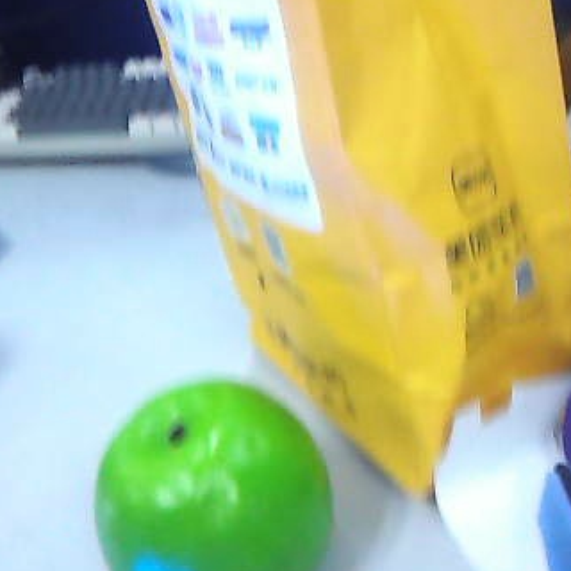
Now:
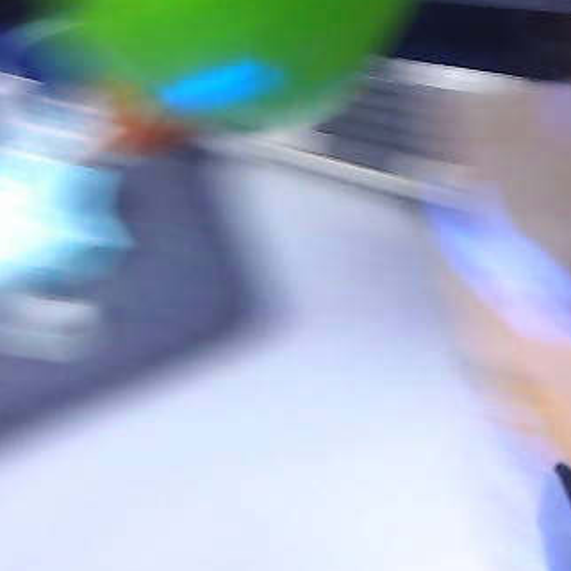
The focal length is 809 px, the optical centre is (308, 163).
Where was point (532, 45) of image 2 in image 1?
hidden
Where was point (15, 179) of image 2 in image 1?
out of view
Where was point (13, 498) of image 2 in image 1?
out of view
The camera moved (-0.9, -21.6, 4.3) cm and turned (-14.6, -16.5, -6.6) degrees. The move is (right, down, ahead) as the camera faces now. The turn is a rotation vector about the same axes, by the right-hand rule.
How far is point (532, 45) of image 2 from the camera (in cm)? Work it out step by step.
In image 1: hidden, so can't triangulate
Depth by eye ≈ 65.0 cm
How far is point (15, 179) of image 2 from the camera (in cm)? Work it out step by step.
In image 1: out of view, so can't triangulate
Depth by eye ≈ 68.0 cm
